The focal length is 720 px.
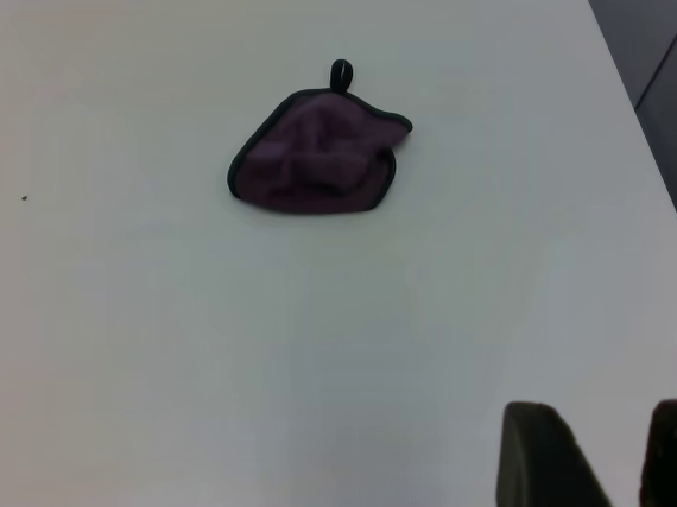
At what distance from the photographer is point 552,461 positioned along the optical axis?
0.337 ft

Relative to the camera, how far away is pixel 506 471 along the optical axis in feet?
0.403

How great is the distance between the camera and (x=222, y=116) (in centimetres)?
63.7

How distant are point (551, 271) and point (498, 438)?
14.6 centimetres

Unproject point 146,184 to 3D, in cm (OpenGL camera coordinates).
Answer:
(-15.8, 5.7, -59.3)

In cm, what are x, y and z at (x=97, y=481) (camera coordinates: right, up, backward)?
(-15.5, -14.7, -46.5)

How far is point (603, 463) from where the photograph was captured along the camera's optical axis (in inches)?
19.20

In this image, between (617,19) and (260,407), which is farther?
(617,19)

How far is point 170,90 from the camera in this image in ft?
2.136

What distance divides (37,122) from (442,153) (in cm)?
35.1

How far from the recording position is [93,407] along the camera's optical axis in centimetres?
49.0

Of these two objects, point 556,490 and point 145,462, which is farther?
point 145,462

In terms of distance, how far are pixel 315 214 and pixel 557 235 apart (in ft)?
0.638

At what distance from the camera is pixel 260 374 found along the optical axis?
509 mm

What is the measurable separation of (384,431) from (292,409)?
2.52 inches

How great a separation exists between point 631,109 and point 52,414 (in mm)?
545

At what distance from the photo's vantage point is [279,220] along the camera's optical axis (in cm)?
58.1

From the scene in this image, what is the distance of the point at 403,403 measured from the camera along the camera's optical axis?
503mm

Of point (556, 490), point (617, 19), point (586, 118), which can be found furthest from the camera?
point (617, 19)

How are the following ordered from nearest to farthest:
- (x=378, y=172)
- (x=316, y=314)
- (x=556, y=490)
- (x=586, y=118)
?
(x=556, y=490) < (x=316, y=314) < (x=378, y=172) < (x=586, y=118)

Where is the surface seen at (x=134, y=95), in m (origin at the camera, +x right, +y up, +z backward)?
(-0.182, 0.142, -0.645)

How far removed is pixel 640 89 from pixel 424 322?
0.528 m

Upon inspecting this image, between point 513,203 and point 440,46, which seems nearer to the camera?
point 513,203
